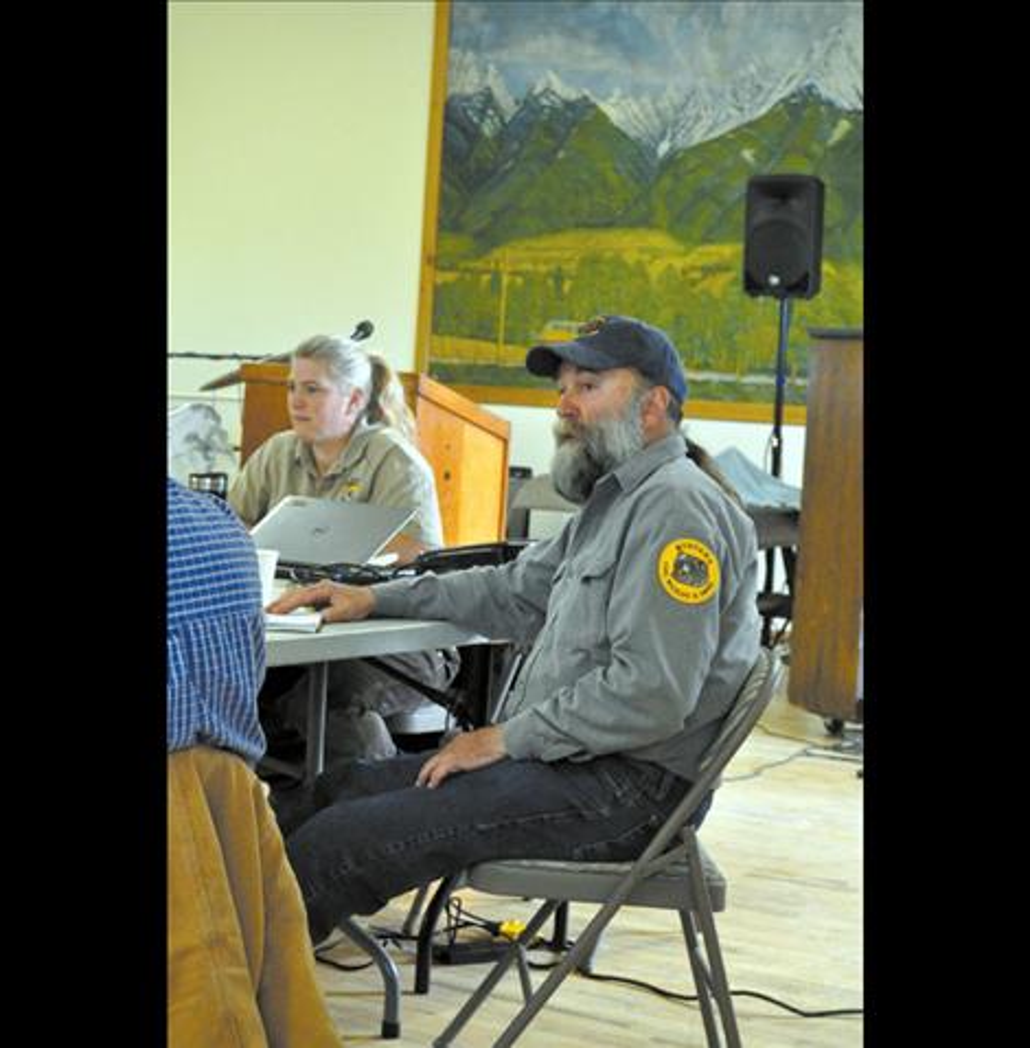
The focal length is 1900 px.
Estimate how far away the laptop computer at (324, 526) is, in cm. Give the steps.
Edges: (253, 527), (395, 536)
Actual size ≈ 29.4 cm
Size in pixels = √((395 − 253)² + (536 − 527)²) = 142 px
Depth = focal length × actual size / size in pixels = 1900 × 29.4 / 142 = 393.4 cm
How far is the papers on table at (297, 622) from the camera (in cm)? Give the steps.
Edges: (265, 621), (322, 621)
Actual size ≈ 9.6 cm
Size in pixels = 322 − 265 = 57 px
Depth = focal length × actual size / size in pixels = 1900 × 9.6 / 57 = 320.0 cm
